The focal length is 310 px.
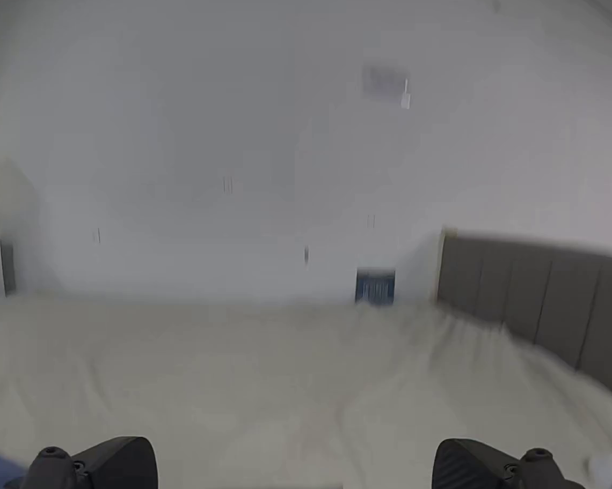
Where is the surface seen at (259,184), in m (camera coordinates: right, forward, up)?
(-0.196, 1.294, 0.263)

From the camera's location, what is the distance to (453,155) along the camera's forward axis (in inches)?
53.61

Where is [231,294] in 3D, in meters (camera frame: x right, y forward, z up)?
(-0.326, 1.296, -0.212)

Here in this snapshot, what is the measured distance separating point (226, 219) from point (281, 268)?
319mm

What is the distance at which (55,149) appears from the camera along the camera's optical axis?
1194 millimetres

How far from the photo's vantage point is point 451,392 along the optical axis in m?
0.507

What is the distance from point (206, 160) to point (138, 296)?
2.259ft

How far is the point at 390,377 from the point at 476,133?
1.364 meters

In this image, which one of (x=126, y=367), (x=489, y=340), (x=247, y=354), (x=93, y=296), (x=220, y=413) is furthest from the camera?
(x=93, y=296)

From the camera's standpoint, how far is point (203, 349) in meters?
0.674

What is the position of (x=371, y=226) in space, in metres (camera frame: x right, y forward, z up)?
(0.288, 1.341, 0.087)

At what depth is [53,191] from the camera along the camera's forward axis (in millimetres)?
1204

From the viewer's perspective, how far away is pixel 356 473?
314 millimetres

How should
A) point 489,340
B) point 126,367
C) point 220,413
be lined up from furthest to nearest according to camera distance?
point 489,340, point 126,367, point 220,413

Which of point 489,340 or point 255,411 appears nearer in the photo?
point 255,411

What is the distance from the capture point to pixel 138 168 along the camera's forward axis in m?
1.243

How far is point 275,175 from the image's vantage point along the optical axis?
4.261 ft

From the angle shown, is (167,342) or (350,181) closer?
(167,342)

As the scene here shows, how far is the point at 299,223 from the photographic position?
1315 mm

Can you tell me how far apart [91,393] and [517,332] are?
1.046m

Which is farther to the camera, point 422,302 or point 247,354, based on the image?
point 422,302

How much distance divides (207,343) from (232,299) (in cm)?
59.7

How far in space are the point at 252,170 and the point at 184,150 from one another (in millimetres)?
322
